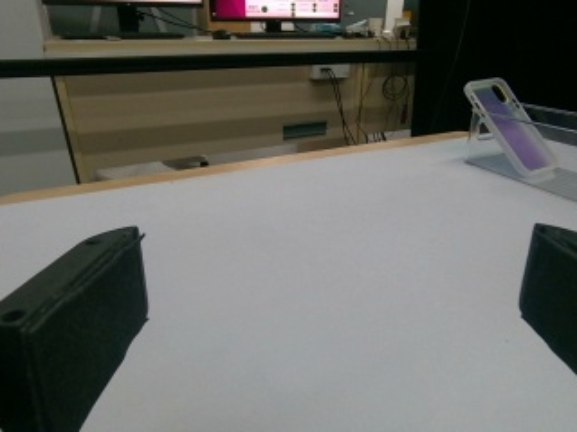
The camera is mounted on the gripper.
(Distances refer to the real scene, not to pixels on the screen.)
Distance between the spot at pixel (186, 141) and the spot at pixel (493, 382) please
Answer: 145.4 cm
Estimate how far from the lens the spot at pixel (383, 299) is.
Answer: 26.4 cm
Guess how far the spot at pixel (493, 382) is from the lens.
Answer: 20.2 cm
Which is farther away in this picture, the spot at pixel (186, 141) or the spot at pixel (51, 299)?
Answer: the spot at pixel (186, 141)
